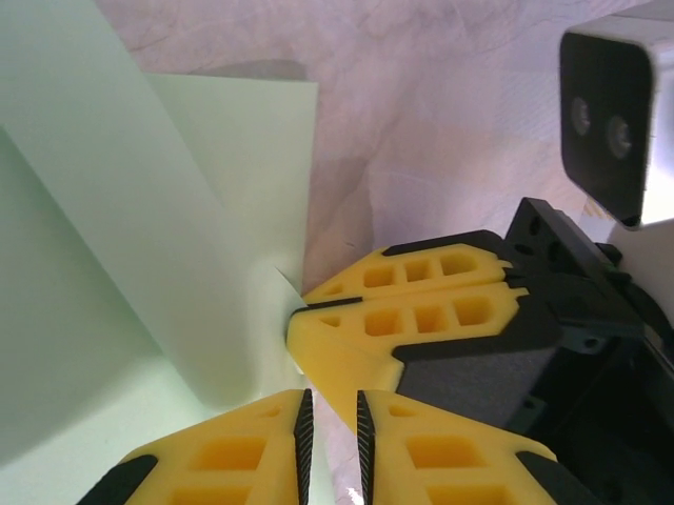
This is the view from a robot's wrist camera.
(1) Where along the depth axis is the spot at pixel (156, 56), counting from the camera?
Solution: 7.4 centimetres
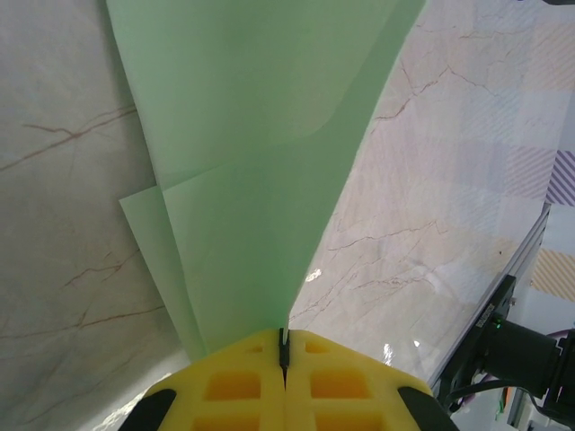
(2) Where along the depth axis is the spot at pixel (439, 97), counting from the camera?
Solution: 17.2 centimetres
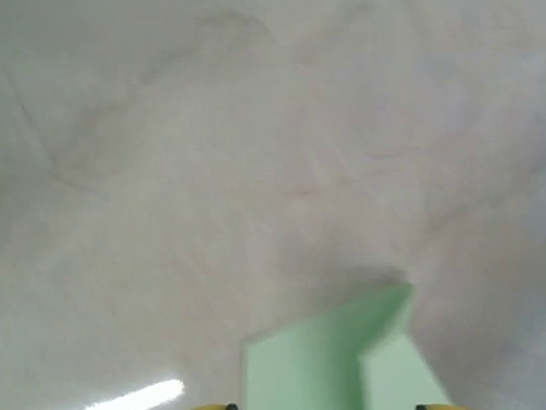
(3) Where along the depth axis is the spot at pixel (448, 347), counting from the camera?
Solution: 28.0 centimetres
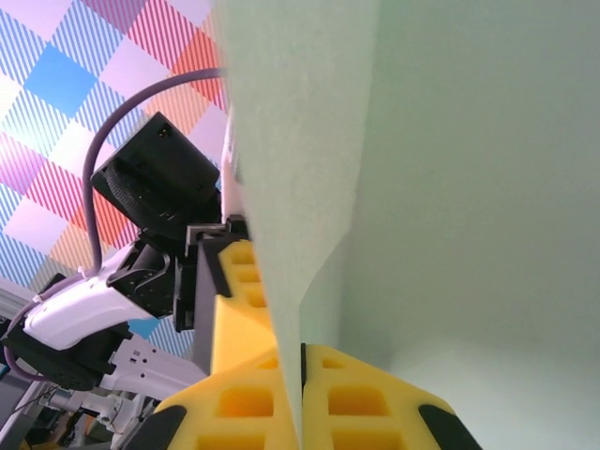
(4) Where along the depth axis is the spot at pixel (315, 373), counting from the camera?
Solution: 7.4 centimetres
